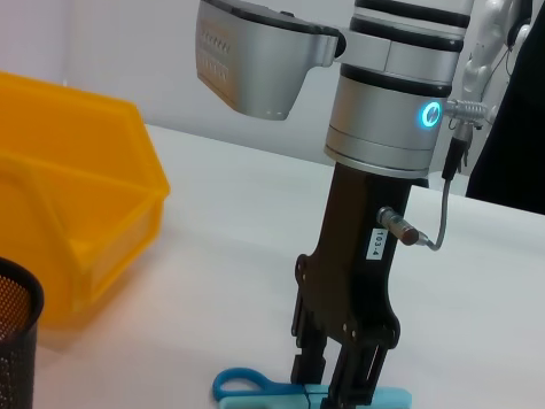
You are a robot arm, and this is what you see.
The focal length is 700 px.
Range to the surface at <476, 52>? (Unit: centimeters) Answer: 227.3 cm
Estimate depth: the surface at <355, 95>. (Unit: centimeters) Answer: 32.1 cm
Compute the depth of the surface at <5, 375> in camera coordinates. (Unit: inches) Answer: 11.2 in
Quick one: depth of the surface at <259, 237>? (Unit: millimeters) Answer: 618 mm
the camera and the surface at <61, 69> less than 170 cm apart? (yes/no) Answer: Yes
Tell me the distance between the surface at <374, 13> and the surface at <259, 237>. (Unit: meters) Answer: 0.335 m
